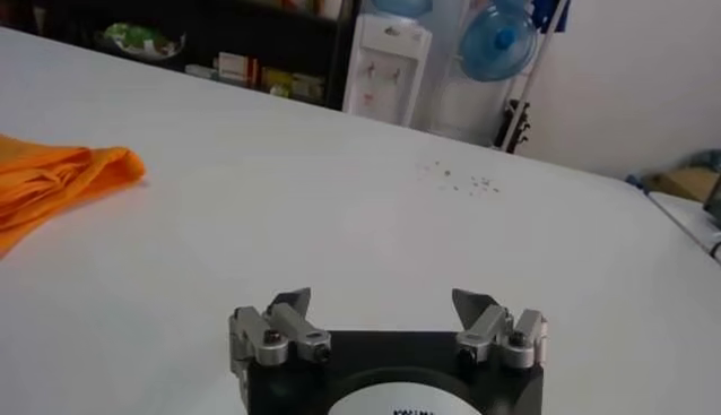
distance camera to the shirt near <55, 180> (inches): 12
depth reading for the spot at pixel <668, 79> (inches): 65
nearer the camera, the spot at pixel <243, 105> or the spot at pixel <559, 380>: spot at pixel <559, 380>
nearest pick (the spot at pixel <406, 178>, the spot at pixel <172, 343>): spot at pixel <172, 343>
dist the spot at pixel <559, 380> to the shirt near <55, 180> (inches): 17
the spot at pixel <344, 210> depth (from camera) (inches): 16
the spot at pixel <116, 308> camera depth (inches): 10
